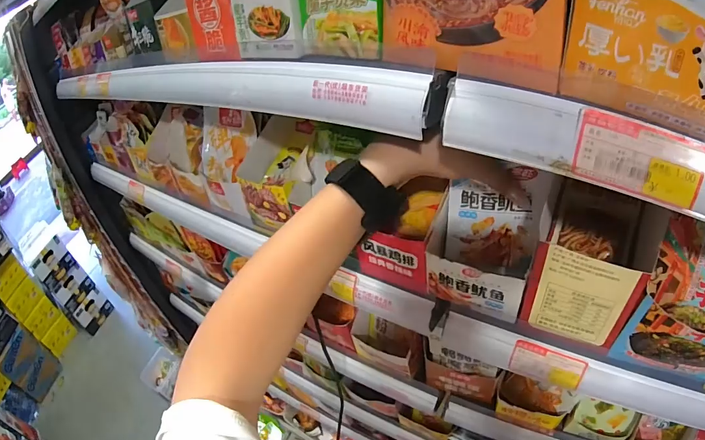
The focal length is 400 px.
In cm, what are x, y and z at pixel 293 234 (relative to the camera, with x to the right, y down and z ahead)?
(-4.0, 0.9, 27.0)

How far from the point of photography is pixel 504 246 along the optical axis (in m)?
0.352

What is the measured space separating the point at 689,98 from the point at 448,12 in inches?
5.29

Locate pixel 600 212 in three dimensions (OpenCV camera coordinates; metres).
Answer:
(0.254, -0.013, 0.358)

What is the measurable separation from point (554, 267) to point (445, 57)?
0.556 feet

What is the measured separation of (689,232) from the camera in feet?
0.744

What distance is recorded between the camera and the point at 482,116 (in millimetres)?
207

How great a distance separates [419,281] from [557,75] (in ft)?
0.769

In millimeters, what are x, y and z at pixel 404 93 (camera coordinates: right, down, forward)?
(28, -75, 229)

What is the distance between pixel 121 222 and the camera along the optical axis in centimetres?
96.0

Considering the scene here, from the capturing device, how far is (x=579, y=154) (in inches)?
7.07

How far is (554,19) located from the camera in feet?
0.546

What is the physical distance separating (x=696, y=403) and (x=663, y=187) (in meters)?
0.250

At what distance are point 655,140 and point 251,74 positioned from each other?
290 millimetres

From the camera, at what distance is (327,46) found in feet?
0.874

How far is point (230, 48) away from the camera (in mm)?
319

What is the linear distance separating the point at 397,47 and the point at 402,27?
0.64 inches

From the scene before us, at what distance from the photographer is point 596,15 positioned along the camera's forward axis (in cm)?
15.0
